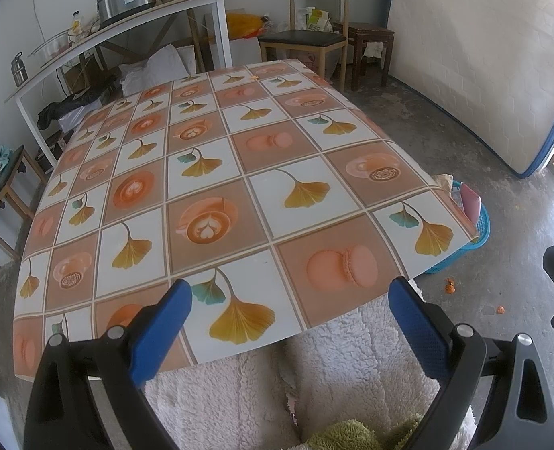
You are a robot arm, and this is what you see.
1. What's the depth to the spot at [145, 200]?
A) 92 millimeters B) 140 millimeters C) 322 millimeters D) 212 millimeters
D) 212 millimeters
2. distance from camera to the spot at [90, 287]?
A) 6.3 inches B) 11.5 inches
A) 6.3 inches
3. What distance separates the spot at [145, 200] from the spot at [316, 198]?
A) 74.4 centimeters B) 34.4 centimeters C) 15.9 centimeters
C) 15.9 centimeters
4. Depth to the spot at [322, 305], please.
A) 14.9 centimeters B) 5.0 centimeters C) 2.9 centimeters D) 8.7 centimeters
A) 14.9 centimeters
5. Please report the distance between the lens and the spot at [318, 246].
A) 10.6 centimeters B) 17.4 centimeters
B) 17.4 centimeters
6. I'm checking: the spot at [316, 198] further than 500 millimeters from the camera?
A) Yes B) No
B) No
